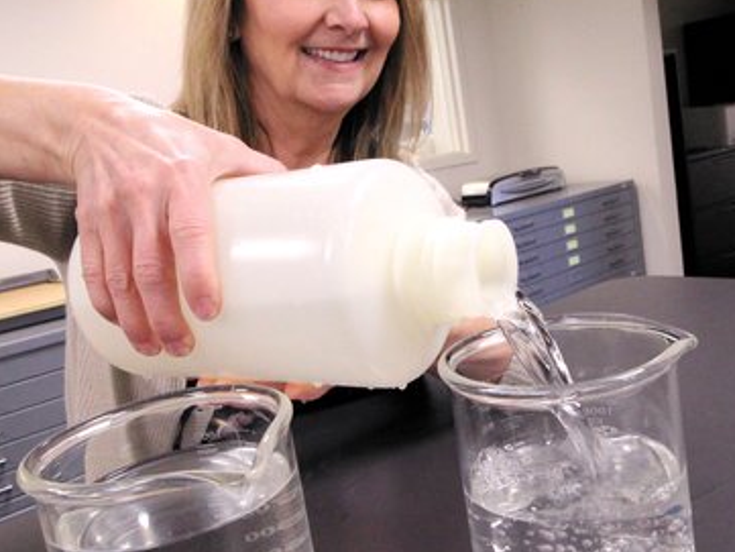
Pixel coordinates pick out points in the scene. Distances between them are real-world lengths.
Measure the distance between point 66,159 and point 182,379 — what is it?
0.27m

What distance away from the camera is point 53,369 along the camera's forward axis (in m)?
2.59

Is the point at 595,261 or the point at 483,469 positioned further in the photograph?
the point at 595,261

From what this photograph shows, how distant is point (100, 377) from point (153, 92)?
2.95m

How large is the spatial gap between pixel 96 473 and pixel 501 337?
24 cm

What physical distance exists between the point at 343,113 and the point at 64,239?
0.47 meters

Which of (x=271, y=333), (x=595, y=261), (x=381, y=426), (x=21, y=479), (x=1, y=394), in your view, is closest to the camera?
(x=21, y=479)

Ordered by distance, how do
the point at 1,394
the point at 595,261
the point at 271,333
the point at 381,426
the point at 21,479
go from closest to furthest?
the point at 21,479 < the point at 271,333 < the point at 381,426 < the point at 1,394 < the point at 595,261

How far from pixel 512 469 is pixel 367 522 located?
0.22m

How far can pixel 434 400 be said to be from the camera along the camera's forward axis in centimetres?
87

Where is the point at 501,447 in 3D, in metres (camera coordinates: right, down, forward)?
(0.08, 0.09, 0.44)

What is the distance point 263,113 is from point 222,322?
0.82 meters

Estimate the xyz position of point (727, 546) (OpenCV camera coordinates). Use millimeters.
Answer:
(242, 181, 524)

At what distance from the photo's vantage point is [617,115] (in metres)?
4.27

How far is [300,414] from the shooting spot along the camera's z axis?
0.94 meters

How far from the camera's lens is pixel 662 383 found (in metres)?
0.42

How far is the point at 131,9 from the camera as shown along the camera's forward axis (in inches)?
137

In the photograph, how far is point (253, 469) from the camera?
41cm

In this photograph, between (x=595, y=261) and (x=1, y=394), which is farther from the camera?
(x=595, y=261)

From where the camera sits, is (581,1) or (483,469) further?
(581,1)

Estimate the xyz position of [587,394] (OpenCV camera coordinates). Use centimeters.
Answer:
(11, 6, 40)

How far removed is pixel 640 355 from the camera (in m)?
0.50

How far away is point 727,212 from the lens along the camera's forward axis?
15.4 ft
